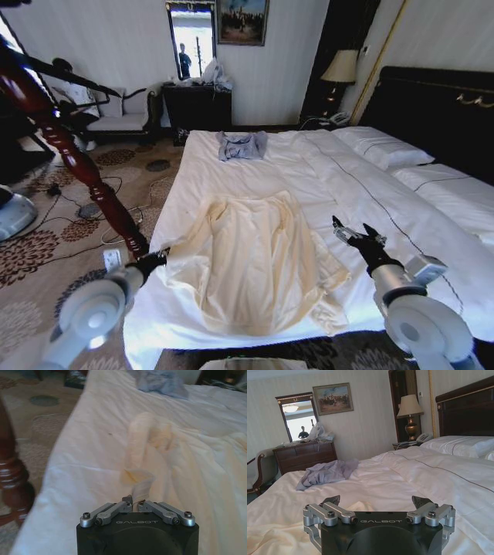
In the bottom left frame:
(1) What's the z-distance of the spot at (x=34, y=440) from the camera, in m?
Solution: 1.34 meters
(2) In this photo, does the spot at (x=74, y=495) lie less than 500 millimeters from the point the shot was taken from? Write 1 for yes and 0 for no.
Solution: 1
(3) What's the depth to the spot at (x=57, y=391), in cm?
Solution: 228 centimeters
